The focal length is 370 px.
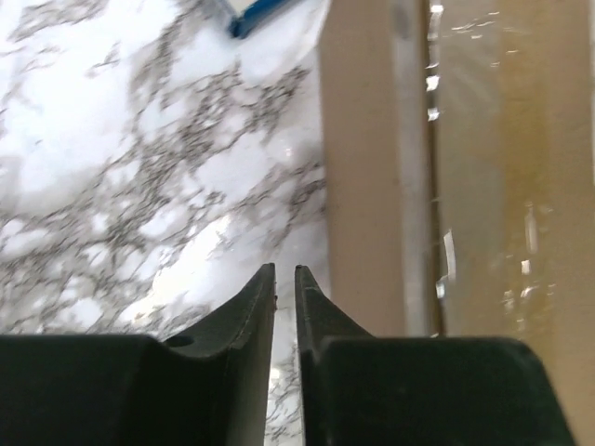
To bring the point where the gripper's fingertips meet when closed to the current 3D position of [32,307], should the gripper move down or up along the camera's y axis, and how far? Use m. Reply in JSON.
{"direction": "down", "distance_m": 0.041}

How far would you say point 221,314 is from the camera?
0.09 m

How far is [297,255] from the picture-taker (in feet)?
0.97

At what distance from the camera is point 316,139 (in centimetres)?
29.5

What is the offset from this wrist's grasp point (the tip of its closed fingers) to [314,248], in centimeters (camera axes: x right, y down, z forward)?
(1.8, -0.2, 14.8)

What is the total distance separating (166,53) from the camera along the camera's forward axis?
10.98 inches

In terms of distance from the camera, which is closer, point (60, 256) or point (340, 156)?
point (340, 156)

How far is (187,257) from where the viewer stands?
0.28 m

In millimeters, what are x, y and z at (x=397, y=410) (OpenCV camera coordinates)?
(8, 15, 30)

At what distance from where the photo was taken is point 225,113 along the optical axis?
28.5cm

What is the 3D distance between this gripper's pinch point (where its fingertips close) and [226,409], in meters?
0.09

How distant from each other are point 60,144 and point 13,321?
0.449 feet

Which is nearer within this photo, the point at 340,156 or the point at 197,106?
the point at 340,156

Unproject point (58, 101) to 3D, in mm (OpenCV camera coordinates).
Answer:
(-181, -94, 269)

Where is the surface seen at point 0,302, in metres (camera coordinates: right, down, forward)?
(-0.222, 0.055, 0.266)

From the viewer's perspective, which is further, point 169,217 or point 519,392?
point 169,217

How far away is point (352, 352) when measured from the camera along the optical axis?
1.30 inches

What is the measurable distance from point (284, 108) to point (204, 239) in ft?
0.40

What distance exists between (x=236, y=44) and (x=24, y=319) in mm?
264

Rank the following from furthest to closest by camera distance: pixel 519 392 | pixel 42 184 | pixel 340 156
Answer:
pixel 42 184 → pixel 340 156 → pixel 519 392

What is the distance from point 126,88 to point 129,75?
1.0 centimetres

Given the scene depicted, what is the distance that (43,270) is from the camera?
27.0 centimetres

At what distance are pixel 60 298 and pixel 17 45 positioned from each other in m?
0.19

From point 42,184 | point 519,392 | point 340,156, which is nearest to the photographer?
point 519,392

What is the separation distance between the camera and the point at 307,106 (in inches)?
11.57

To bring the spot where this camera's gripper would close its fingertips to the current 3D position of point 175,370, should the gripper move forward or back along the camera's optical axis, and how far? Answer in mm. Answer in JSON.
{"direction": "back", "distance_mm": 106}
